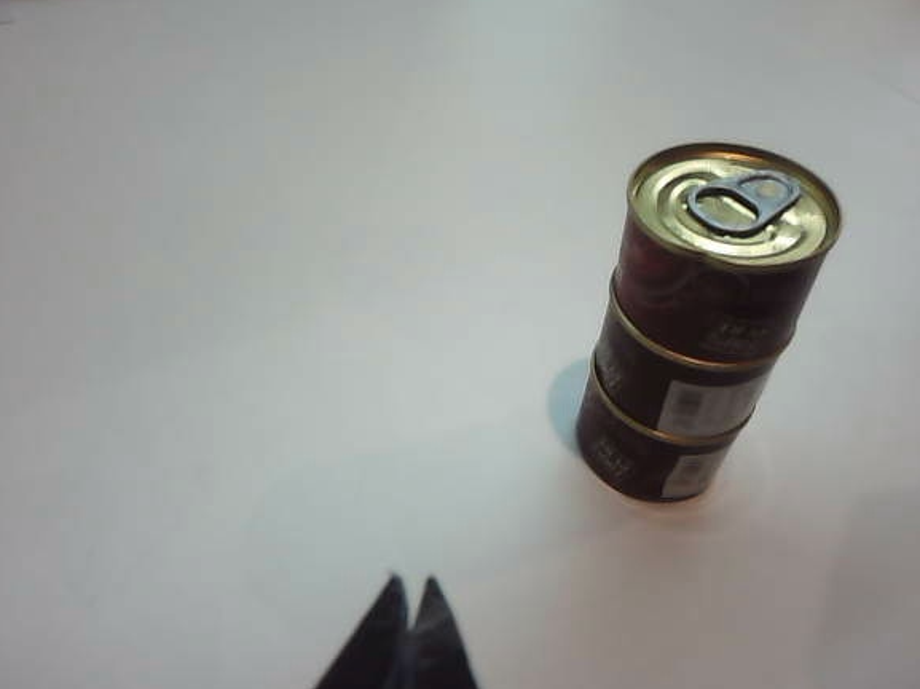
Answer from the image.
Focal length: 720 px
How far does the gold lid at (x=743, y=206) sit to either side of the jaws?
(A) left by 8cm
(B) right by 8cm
B
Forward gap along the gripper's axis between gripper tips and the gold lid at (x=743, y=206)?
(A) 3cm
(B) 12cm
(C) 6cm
B
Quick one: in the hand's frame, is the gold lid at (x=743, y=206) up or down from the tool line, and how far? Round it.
Up by 1cm.
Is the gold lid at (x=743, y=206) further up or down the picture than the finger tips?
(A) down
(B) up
B
